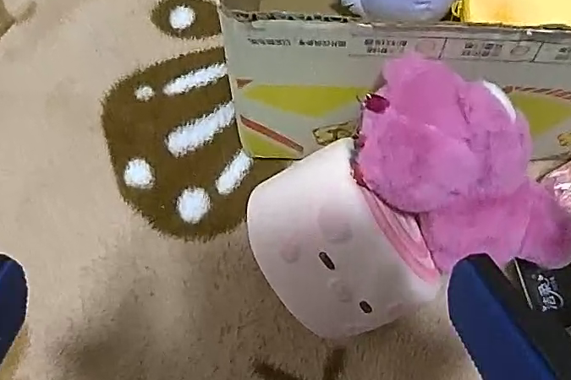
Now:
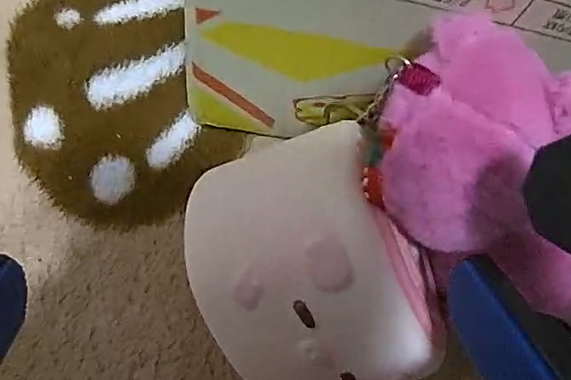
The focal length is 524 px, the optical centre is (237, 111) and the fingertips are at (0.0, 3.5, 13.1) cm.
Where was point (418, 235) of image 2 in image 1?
[391, 201]
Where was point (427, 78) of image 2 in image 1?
[382, 103]
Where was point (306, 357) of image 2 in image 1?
[334, 293]
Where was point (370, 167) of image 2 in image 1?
[353, 162]
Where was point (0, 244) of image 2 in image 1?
[117, 259]
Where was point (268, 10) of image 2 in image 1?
[281, 74]
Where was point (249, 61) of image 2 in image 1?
[277, 109]
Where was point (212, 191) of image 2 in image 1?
[261, 197]
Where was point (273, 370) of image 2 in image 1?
[317, 311]
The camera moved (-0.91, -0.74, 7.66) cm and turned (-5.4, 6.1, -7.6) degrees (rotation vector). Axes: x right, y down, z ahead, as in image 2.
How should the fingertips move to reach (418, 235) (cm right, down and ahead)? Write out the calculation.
Match in image 1: (391, 201)
Lens distortion: noticeable, but triangulation still works here
Without the rotation = (391, 201) rotated by (5.4, -6.1, 7.6) degrees = (321, 165)
Disparity in x = 321 - 418 = -97 px
Pixels from centre = 321 - 237 = 84 px
Depth = (focal length * move right - pixels from centre * move ahead) / disparity = (524 * (-0.91) - 84 * 7.66) / (-97) = (-476.84 - 643.44) / (-97) = -1120.28 / (-97) = 11.5 cm
Right of the camera ~ 4.2 cm
Down from the camera ~ 2.9 cm
Offset = (right, down, depth) - fingertips = (4.2, 2.9, 11.5) - (0.0, 3.5, 13.1) = (4.2, -0.6, -1.6) cm
Is that point where the fingertips would close? maybe
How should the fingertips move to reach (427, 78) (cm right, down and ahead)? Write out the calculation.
Match in image 1: (382, 103)
Lens distortion: small
Without the rotation = (382, 103) rotated by (5.4, -6.1, 7.6) degrees = (327, 70)
Disparity in x = 327 - 427 = -100 px
Pixels from centre = 327 - 237 = 90 px
Depth = (focal length * move right - pixels from centre * move ahead) / disparity = (524 * (-0.91) - 90 * 7.66) / (-100) = (-476.84 - 689.4) / (-100) = -1166.24 / (-100) = 11.7 cm
Right of the camera ~ 4.4 cm
Down from the camera ~ -0.8 cm
Offset = (right, down, depth) - fingertips = (4.4, -0.8, 11.7) - (0.0, 3.5, 13.1) = (4.4, -4.3, -1.4) cm
Is that point where the fingertips would close? no
